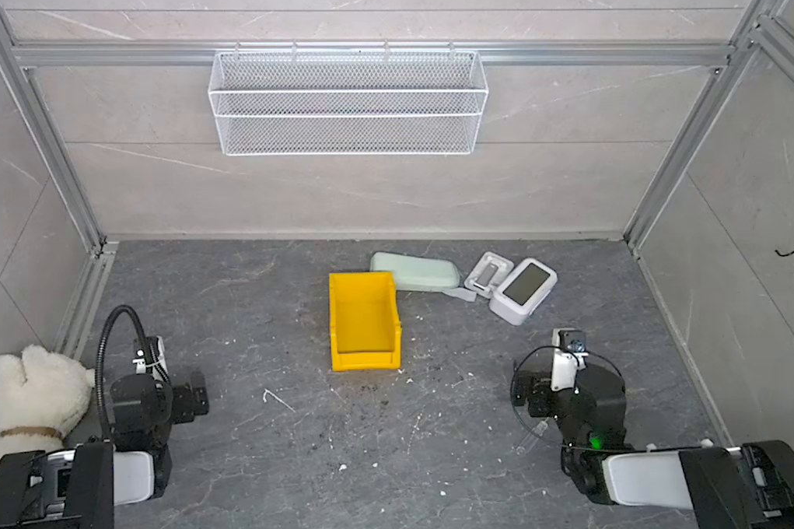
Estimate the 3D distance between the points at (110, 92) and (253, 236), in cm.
40.6
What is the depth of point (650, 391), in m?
1.003
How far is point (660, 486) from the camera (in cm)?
59.3
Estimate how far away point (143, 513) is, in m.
0.863
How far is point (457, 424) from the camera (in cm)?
95.9
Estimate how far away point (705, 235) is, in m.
1.059
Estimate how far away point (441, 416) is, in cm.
97.0
